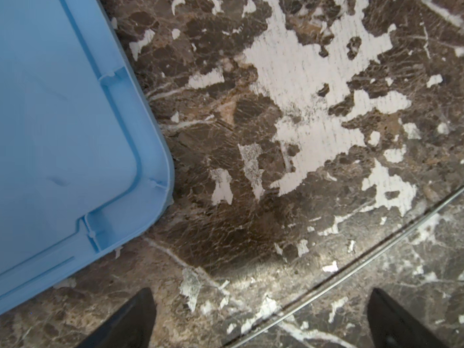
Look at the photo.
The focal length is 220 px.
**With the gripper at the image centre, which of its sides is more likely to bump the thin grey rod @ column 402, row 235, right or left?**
right

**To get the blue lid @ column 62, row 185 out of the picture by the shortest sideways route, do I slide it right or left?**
left

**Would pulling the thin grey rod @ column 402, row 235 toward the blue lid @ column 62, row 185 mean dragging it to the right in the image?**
no

